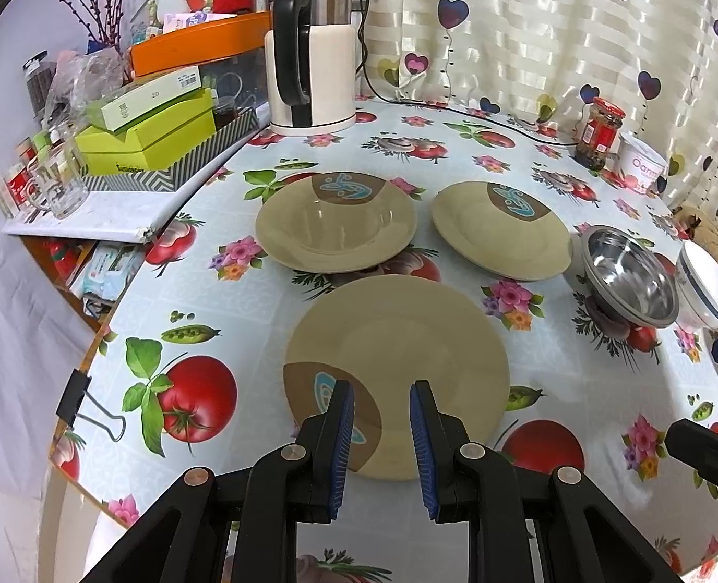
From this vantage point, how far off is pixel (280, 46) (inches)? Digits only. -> 11.6
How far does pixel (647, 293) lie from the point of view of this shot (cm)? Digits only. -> 23.6
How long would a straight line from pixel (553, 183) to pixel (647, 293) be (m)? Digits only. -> 0.216
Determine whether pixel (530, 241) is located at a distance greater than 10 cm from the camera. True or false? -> True
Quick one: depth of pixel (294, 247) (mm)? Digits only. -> 267
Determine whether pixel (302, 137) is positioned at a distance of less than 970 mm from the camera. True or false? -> True
